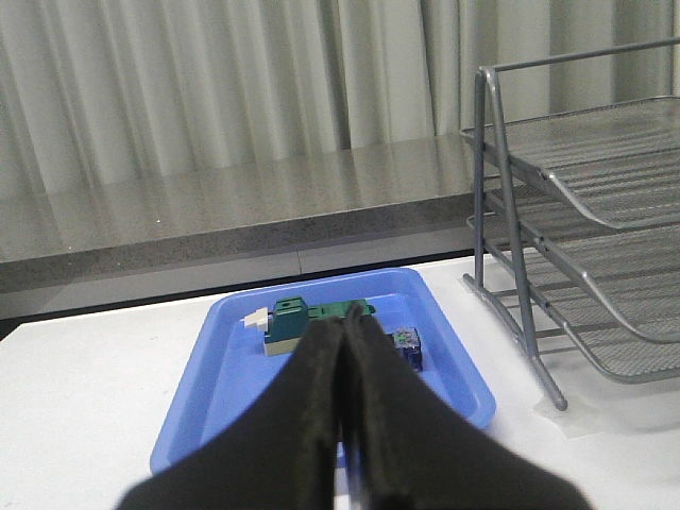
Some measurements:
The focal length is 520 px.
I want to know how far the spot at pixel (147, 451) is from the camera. about 45 centimetres
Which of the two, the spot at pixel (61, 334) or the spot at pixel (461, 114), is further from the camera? the spot at pixel (461, 114)
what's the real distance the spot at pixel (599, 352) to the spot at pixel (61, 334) about 66 centimetres
